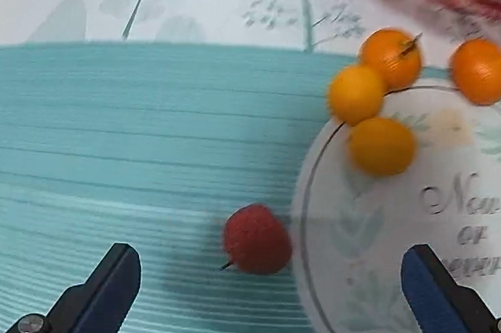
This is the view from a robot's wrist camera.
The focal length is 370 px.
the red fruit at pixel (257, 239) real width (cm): 3.1
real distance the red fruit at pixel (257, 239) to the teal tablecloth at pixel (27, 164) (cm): 15.1
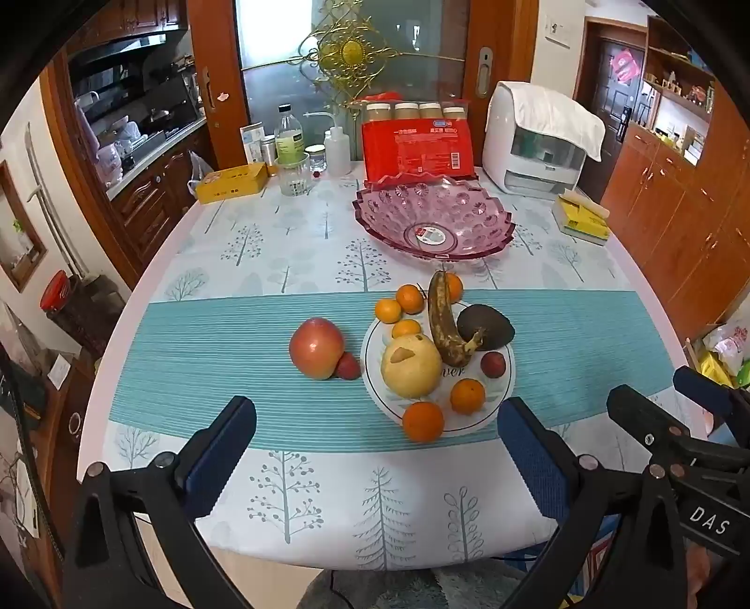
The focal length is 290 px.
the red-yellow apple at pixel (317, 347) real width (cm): 6.0
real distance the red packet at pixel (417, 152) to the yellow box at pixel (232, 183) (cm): 45.5
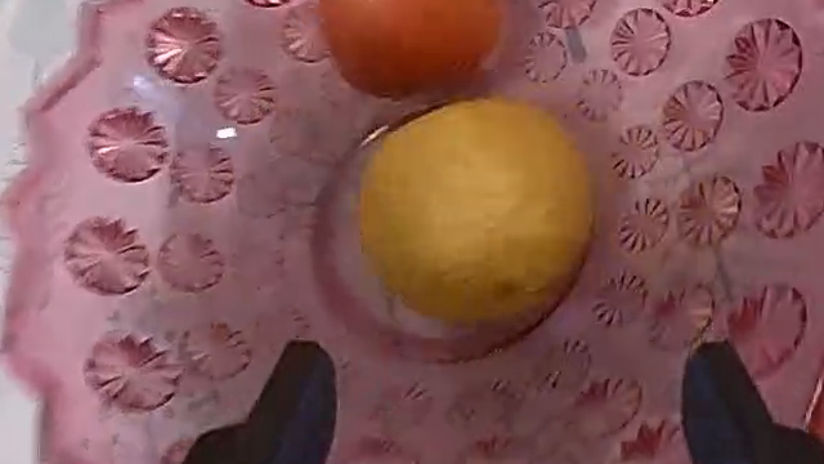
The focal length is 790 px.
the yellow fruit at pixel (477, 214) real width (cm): 6.7
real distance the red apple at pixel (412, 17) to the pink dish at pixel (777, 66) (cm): 11.2
